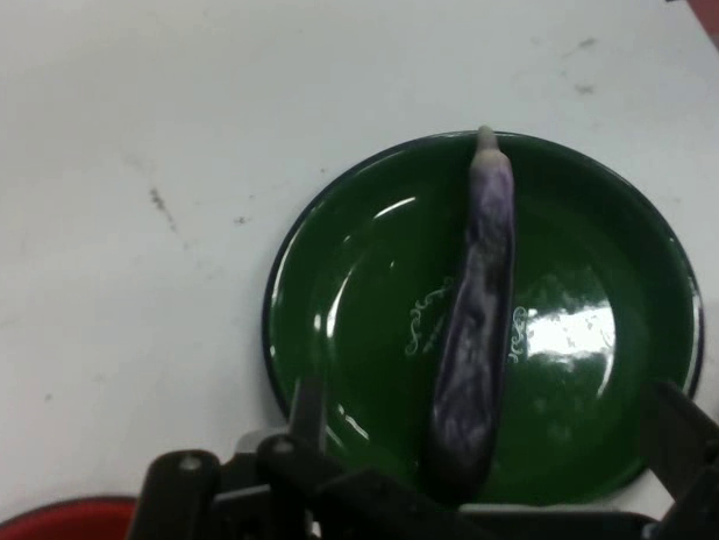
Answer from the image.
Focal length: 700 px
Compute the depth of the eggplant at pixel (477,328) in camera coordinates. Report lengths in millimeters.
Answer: Roughly 354 millimeters.
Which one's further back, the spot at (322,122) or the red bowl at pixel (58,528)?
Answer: The spot at (322,122).
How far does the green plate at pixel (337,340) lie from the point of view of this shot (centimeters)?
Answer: Roughly 40.1 centimeters.
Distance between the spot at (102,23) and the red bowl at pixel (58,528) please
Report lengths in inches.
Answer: Roughly 15.1 inches.
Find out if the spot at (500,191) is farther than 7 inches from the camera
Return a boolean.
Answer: True
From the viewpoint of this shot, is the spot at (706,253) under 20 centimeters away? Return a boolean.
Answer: False
